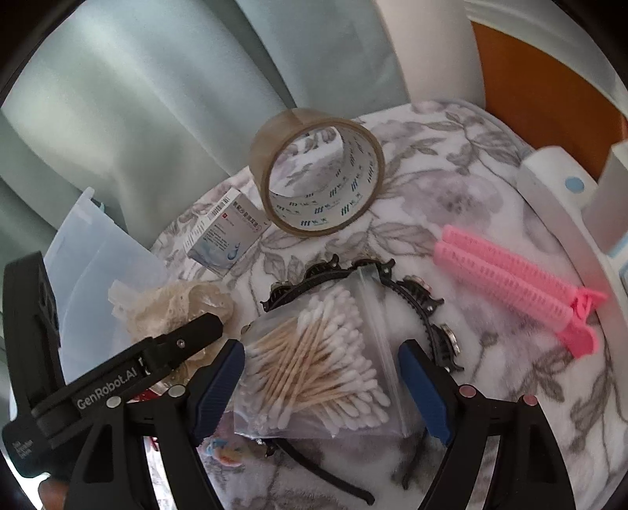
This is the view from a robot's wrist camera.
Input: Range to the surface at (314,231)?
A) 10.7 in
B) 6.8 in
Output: B
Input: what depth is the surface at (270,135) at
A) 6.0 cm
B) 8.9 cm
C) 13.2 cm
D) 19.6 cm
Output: C
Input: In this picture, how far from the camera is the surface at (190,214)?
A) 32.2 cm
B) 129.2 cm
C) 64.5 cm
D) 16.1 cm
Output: A
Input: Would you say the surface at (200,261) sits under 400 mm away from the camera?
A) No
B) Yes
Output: B
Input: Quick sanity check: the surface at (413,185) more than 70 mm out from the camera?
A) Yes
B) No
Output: A
